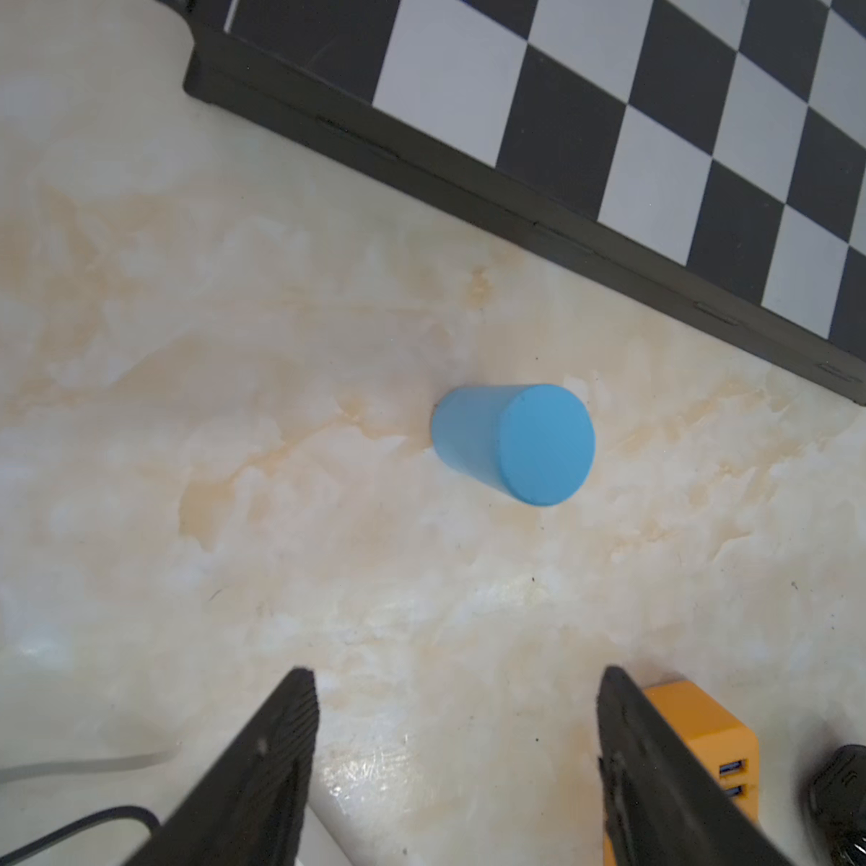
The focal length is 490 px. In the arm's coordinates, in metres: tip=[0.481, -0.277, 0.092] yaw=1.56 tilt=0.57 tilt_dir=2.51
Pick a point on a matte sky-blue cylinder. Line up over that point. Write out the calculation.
Matte sky-blue cylinder: pixel (512, 442)
Spot straight below the gripper: (382, 574)
Gap right in the picture ≈ 0.022 m
Gap up in the picture ≈ 0.045 m
Picture right, in the arm's axes = (cos(yaw), sin(yaw)) = (cos(1.56), sin(1.56)) = (0.011, 1.000)
Picture up, in the arm's axes = (-sin(yaw), cos(yaw)) = (-1.000, 0.011)
Move = gap right · picture right + gap up · picture up = 0.022 · (0.011, 1.000) + 0.045 · (-1.000, 0.011) = (-0.045, 0.022) m
Target = tip + move = (0.481, -0.277) + (-0.045, 0.022) = (0.436, -0.255) m
Length of the move = √((-0.045)² + 0.022²) = 0.050 m
Lined up before moving (within 0.02 m)? 0.050 ≥ 0.02, so no
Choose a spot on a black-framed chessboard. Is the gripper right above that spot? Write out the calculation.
Black-framed chessboard: pixel (672, 136)
Spot straight below the gripper: (382, 574)
Gap right in the picture ≈ 0.088 m
Gap up in the picture ≈ 0.135 m
Picture right, in the arm's axes = (cos(yaw), sin(yaw)) = (cos(1.56), sin(1.56)) = (0.011, 1.000)
Picture up, in the arm's axes = (-sin(yaw), cos(yaw)) = (-1.000, 0.011)
Move = gap right · picture right + gap up · picture up = 0.088 · (0.011, 1.000) + 0.135 · (-1.000, 0.011) = (-0.134, 0.089) m
Target = tip + move = (0.481, -0.277) + (-0.134, 0.089) = (0.347, -0.188) m
Length of the move = √((-0.134)² + 0.089²) = 0.161 m
Lined up (within 0.02 m)? 0.161 ≥ 0.02, so no
